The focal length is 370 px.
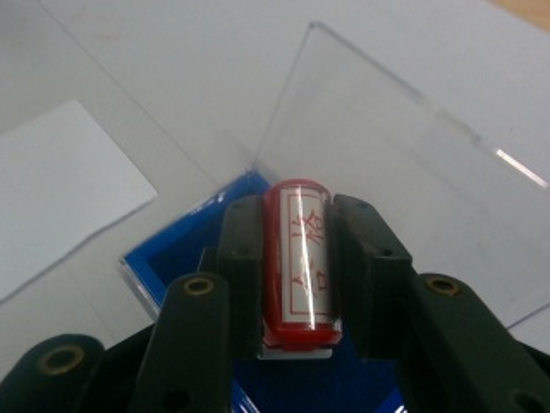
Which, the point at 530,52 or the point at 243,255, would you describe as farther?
the point at 530,52

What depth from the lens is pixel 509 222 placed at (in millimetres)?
222

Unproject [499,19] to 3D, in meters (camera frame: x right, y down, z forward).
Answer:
(0.191, -0.159, 0.322)

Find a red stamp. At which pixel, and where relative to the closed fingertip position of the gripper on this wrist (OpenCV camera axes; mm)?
(299, 258), offset (0, 6, -24)

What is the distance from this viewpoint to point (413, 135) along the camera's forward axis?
25.1cm

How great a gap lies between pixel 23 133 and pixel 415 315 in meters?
0.257

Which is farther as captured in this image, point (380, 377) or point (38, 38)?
point (38, 38)

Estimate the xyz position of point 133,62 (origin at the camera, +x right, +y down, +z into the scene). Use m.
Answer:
(-0.104, -0.105, 0.270)

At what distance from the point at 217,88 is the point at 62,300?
0.542 feet

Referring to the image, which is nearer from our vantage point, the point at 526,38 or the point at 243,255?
the point at 243,255

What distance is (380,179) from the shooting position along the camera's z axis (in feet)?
0.759

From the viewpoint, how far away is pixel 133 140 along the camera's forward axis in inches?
9.25

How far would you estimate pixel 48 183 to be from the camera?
0.706 ft

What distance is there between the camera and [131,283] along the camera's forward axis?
18.9cm

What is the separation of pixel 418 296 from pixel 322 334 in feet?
0.080

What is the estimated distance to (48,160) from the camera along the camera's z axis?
8.78 inches

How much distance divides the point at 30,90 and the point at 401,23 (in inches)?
11.39

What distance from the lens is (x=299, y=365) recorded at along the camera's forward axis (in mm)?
162
